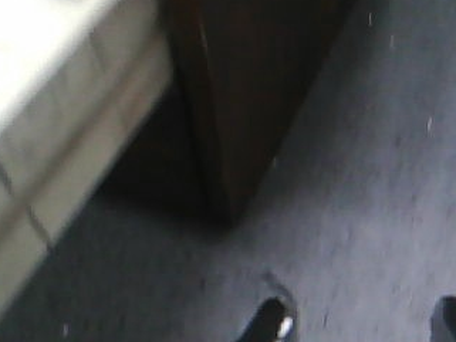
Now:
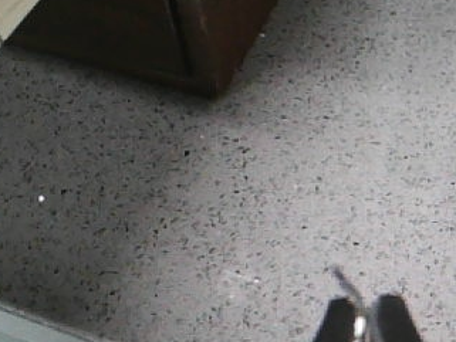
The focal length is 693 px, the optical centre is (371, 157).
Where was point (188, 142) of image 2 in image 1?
[204, 272]
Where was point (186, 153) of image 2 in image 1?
[202, 284]
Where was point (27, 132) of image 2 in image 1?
[54, 261]
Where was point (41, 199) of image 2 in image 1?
[66, 331]
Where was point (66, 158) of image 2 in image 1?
[89, 288]
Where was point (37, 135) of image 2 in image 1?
[63, 264]
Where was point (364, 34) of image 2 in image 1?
[369, 163]
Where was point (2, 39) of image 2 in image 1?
[50, 240]
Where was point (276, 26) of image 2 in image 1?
[287, 153]
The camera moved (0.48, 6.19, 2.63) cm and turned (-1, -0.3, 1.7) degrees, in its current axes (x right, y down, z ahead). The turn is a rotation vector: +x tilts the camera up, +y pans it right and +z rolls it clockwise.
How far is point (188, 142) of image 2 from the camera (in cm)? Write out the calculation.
In image 1: (204, 272)
Lens distortion: small
Without the rotation = (204, 272) rotated by (1, 0.3, -1.7) degrees = (212, 264)
Parallax in y = 264 - 142 = 122 px
Pixels from centre = 264 - 157 = 107 px
Depth = (focal length * move down - pixels from centre * move ahead) / parallax = (693 * 6.19 - 107 * 2.63) / 122 = (4289.67 - 281.41) / 122 = 4008.26 / 122 = 32.9 cm
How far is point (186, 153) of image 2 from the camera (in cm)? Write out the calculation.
In image 1: (202, 284)
Lens distortion: small
Without the rotation = (202, 284) rotated by (1, 0.3, -1.7) degrees = (210, 276)
Parallax in y = 276 - 153 = 123 px
Pixels from centre = 276 - 157 = 119 px
Depth = (focal length * move down - pixels from centre * move ahead) / parallax = (693 * 6.19 - 119 * 2.63) / 123 = (4289.67 - 312.97) / 123 = 3976.7 / 123 = 32.3 cm
